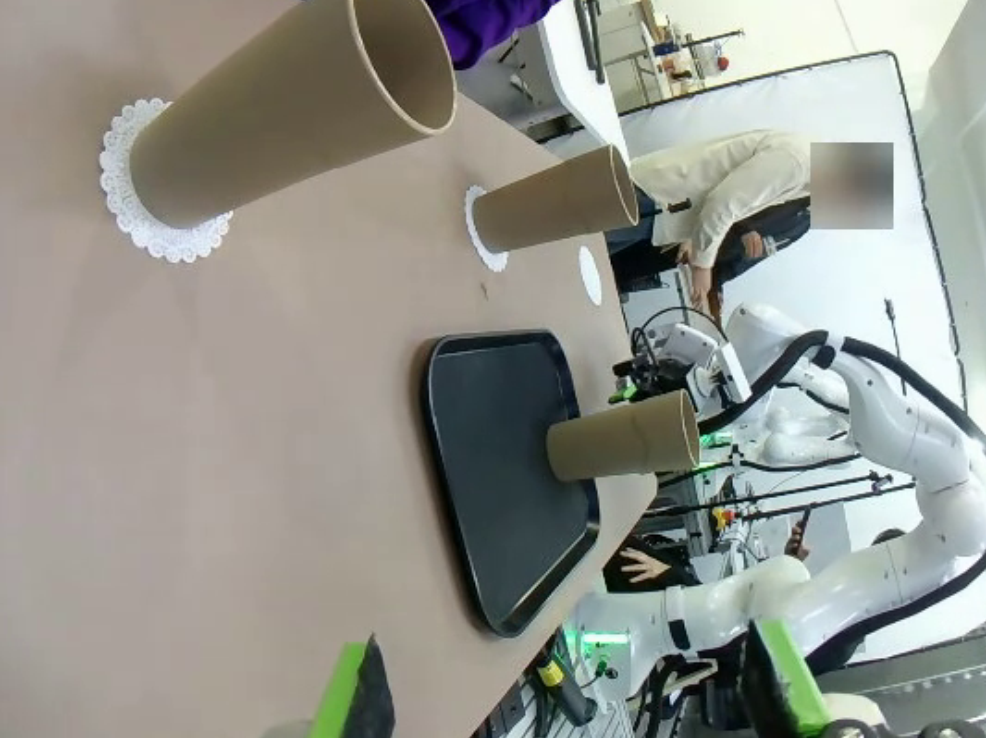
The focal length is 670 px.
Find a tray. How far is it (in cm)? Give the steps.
Position in the image: (496, 391)
Edge pixels: (483, 336), (545, 599)
Apparent size = √((545 - 483)² + (599 - 336)²) = 270 px
Physical size ≈ 26.1 cm
Distance = focal length · physical size / apparent size = 670 · 26.1 / 270 = 64.8 cm
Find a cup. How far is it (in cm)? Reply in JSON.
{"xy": [345, 82], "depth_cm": 22.2}
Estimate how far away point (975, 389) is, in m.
3.652
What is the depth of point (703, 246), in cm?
229.2
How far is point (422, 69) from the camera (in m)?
0.287
